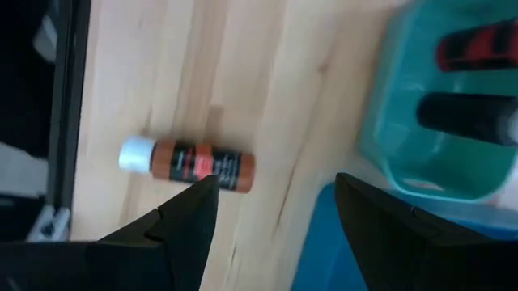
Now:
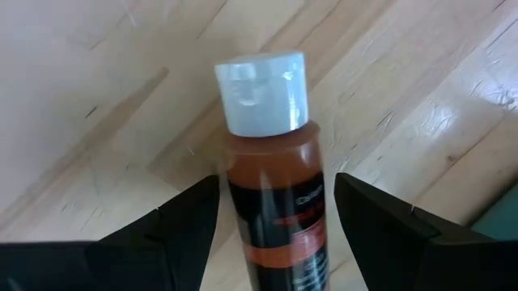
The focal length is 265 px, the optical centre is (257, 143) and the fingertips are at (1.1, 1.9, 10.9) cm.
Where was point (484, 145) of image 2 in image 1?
[339, 53]
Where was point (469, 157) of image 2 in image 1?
[334, 65]
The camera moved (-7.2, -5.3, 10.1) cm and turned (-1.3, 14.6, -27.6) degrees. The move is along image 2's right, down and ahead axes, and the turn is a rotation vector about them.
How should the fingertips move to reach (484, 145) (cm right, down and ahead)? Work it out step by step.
Same point in image 1: (339, 53)
Lens distortion: small
Corrected for the turn = (339, 53) rotated by (1.3, -14.6, 27.6) degrees = (303, 82)
Disparity in x = 303 - 484 = -181 px
Pixels from centre = 303 - 257 = 46 px
Depth = (focal length · move right - pixels from centre · move ahead) / disparity = (265 · (-7.2) - 46 · 10.1) / (-181) = (-1908 - 464.6) / (-181) = -2372.6 / (-181) = 13.1 cm
Right of the camera ≈ 11.4 cm
Down from the camera ≈ 0.1 cm
Offset = (right, down, depth) - fingertips = (11.4, 0.1, 13.1) - (1.1, 1.9, 10.9) = (10.3, -1.8, 2.2) cm
Between the fingers? no
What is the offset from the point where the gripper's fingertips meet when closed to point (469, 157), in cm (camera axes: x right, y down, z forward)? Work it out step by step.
Same point in image 1: (334, 65)
Lens distortion: small
Corrected for the turn = (334, 65) rotated by (1.3, -14.6, 27.6) degrees = (294, 90)
Disparity in x = 294 - 469 = -175 px
Pixels from centre = 294 - 257 = 37 px
Depth = (focal length · move right - pixels from centre · move ahead) / disparity = (265 · (-7.2) - 37 · 10.1) / (-175) = (-1908 - 373.7) / (-175) = -2281.7 / (-175) = 13.0 cm
Right of the camera = (x - centre x) · depth / focal length = (469 - 257) · 13.0 / 265 = 10.4 cm
Down from the camera = (y - centre y) · depth / focal length = (157 - 143) · 13.0 / 265 = 0.7 cm
Offset = (right, down, depth) - fingertips = (10.4, 0.7, 13.0) - (1.1, 1.9, 10.9) = (9.3, -1.2, 2.1) cm
Between the fingers? no
